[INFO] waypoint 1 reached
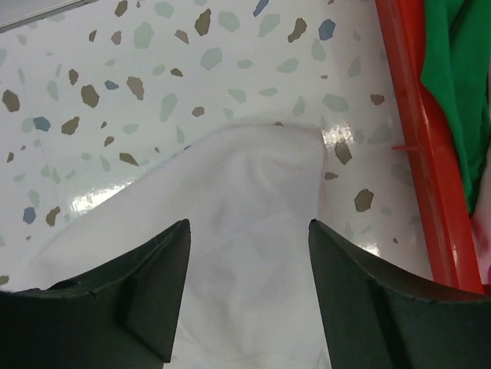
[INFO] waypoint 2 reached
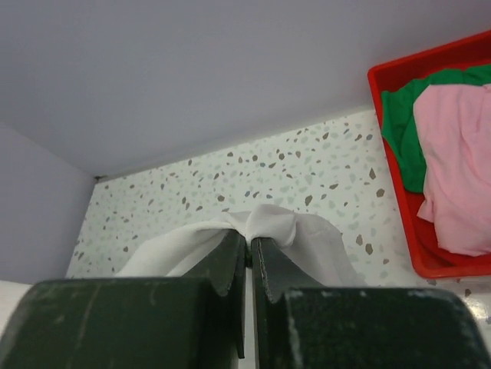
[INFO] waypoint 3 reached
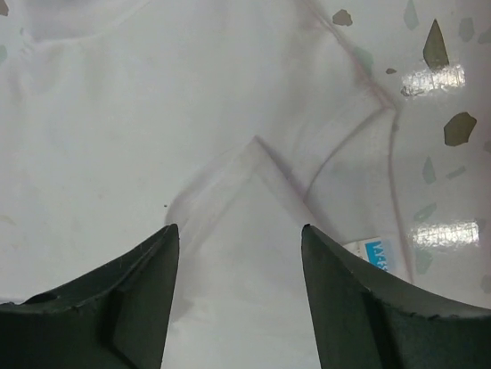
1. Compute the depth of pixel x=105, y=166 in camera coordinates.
Roughly 27.8 cm.
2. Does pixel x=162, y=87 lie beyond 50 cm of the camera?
No.
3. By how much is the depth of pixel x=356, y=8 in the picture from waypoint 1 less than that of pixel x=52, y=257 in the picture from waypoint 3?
9.0 cm.
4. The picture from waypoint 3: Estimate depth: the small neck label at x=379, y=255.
Roughly 22.2 cm.
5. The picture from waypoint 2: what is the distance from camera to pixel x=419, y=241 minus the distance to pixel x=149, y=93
Roughly -20.3 cm.
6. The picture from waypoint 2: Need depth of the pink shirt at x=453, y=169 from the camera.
Roughly 48.7 cm.
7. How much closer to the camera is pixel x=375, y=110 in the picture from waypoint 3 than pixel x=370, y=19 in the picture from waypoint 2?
32.8 cm.
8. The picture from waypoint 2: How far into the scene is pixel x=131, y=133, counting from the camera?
Roughly 81.5 cm.
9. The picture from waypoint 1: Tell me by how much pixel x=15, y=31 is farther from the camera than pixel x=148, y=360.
Roughly 16.8 cm.
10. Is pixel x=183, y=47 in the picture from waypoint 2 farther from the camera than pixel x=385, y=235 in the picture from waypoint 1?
Yes.
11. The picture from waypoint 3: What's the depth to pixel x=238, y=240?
Roughly 25.3 cm.
